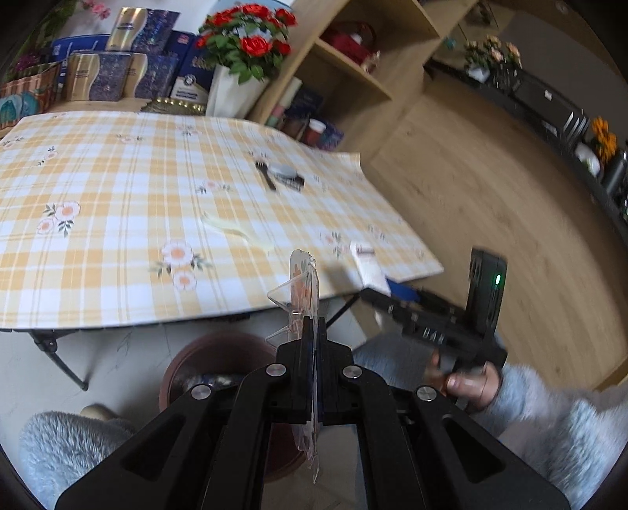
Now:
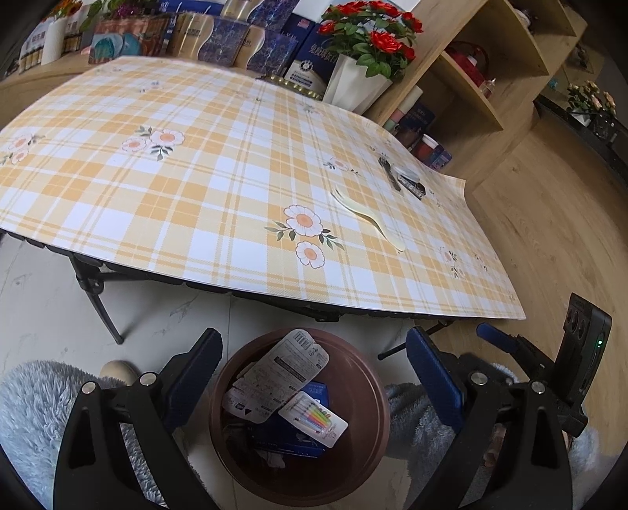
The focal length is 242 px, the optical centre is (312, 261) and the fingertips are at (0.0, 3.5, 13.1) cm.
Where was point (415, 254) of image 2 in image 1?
[287, 248]
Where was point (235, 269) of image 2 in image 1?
[132, 309]
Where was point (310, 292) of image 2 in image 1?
[186, 311]
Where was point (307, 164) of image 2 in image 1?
[179, 197]
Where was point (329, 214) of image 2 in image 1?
[199, 240]
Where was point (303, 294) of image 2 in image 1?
[181, 314]
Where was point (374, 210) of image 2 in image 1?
[243, 221]
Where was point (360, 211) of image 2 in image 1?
[228, 227]
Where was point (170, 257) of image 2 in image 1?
[91, 313]
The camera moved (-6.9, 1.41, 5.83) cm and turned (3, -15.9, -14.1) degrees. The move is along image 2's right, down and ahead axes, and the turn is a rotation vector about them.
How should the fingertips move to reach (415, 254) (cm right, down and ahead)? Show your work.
Same point in image 1: (287, 248)
Lens distortion: too large to triangulate
Depth by eye ≈ 29.6 cm
Right of the camera ≈ 13.4 cm
Down from the camera ≈ -0.9 cm
Offset = (right, down, depth) - fingertips = (13.4, -0.9, 29.6) - (0.0, 3.5, 13.1) = (13.4, -4.4, 16.5) cm
Between the fingers? no
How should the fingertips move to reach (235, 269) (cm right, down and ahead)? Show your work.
Same point in image 1: (132, 309)
Lens distortion: too large to triangulate
Depth by eye ≈ 15.6 cm
Right of the camera ≈ -5.2 cm
Down from the camera ≈ 0.6 cm
Offset = (right, down, depth) - fingertips = (-5.2, 0.6, 15.6) - (0.0, 3.5, 13.1) = (-5.2, -2.9, 2.5) cm
Between the fingers? no
